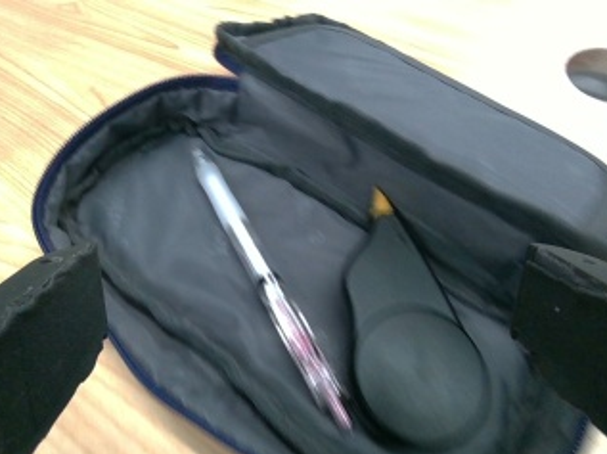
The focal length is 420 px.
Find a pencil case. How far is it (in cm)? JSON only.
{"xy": [334, 119], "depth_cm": 18.3}
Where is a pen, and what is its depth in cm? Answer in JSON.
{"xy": [292, 326], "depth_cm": 16.8}
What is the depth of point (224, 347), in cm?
16.7
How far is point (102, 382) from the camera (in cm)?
17.4
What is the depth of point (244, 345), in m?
0.167
